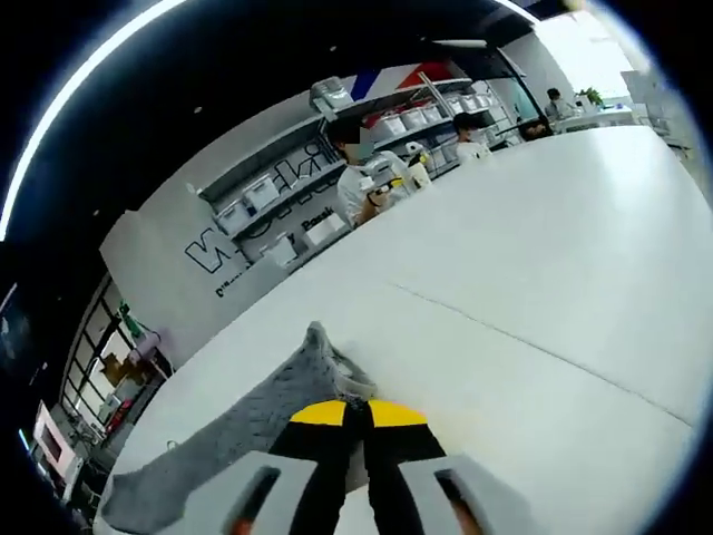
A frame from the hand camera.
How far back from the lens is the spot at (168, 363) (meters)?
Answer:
I'd say 2.091 meters.
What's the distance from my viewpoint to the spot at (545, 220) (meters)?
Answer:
Looks like 0.207 meters.
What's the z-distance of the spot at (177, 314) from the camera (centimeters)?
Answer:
Roughly 219.1 centimeters from the viewpoint.
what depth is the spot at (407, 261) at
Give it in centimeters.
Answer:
35.7 centimeters, roughly.
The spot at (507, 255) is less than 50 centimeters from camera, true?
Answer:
Yes
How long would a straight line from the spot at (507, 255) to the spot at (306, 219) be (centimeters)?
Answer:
About 261.5 centimeters.
